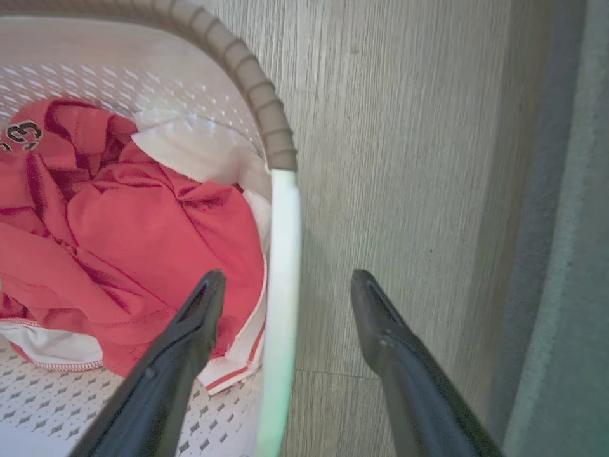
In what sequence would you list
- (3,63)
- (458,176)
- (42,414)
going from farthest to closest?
(458,176)
(42,414)
(3,63)

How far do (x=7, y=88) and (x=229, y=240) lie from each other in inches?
6.01

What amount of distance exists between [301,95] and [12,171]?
0.20m

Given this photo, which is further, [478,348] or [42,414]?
[478,348]

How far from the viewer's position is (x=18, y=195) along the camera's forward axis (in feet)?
0.54

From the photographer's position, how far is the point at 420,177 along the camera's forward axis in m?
0.24

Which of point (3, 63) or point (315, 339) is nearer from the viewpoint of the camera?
point (3, 63)

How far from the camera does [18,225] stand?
16.3 centimetres

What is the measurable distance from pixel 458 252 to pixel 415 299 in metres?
0.05

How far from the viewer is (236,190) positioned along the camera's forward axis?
186 millimetres

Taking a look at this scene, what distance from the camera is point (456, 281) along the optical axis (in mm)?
245

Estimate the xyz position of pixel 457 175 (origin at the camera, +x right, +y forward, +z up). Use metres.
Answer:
(0.113, 0.238, 0.039)

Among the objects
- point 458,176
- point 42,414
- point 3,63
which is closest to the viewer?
point 3,63

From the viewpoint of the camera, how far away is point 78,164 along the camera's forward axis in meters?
0.19

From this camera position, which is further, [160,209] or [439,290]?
[439,290]

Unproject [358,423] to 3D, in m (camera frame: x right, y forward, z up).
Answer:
(0.045, 0.263, -0.162)

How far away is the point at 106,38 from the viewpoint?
0.434 ft

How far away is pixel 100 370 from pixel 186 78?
0.20 m

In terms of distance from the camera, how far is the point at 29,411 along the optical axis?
173 mm

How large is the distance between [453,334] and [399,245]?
0.264 feet

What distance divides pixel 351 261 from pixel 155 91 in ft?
0.59

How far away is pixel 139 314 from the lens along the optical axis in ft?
0.55

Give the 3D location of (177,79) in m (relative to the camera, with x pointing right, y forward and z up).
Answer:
(-0.062, 0.147, 0.073)
